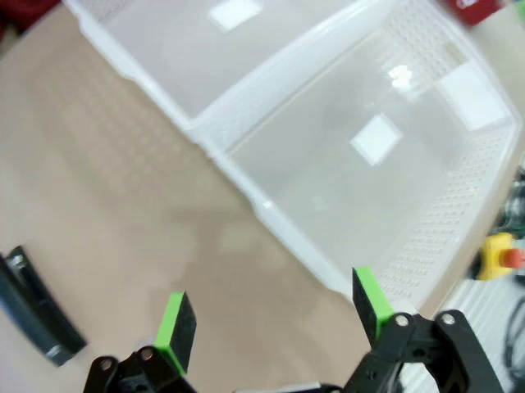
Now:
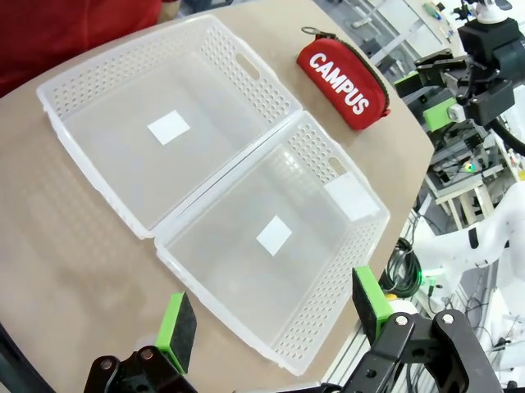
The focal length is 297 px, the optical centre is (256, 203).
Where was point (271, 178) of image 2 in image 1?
[370, 69]
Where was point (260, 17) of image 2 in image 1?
out of view
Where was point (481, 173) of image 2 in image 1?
out of view
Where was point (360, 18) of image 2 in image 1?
out of view
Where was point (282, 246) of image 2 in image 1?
[384, 154]
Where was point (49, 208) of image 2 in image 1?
[86, 117]
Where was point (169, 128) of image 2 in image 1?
[233, 15]
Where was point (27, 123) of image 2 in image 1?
[64, 37]
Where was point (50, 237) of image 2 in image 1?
[86, 150]
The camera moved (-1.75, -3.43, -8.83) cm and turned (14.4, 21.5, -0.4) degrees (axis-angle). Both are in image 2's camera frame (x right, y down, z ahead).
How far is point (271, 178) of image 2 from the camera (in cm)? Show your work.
In image 1: (370, 69)
Lens distortion: too large to triangulate
Depth by eye ≈ 46.1 cm
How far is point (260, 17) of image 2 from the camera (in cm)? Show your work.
In image 1: out of view, so can't triangulate
Depth by eye ≈ 58.1 cm
